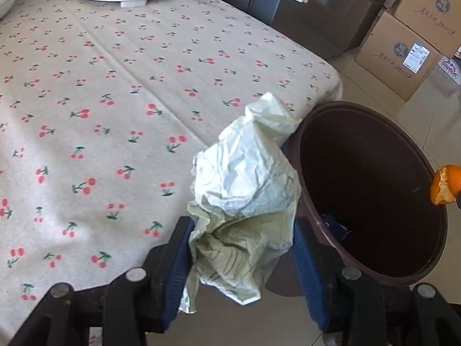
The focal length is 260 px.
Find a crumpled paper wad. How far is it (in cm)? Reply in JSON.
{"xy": [246, 189], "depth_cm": 10.4}
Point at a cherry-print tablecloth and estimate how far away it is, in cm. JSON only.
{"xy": [83, 94], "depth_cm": 20.8}
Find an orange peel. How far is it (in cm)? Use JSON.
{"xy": [458, 184], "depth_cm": 17.8}
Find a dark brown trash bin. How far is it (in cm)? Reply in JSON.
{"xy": [379, 189], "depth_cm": 41.6}
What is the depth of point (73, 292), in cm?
6.4
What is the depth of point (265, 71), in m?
0.299
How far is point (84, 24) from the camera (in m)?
0.283
